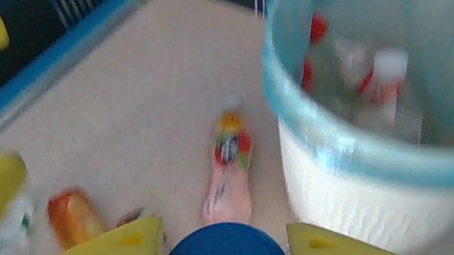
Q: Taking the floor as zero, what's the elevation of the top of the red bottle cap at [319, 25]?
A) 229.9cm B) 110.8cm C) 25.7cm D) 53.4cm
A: C
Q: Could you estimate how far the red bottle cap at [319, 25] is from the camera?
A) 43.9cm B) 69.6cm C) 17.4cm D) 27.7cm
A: A
